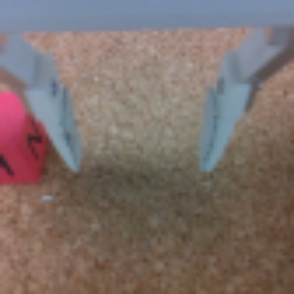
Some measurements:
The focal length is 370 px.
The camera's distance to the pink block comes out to 17.5 centimeters.
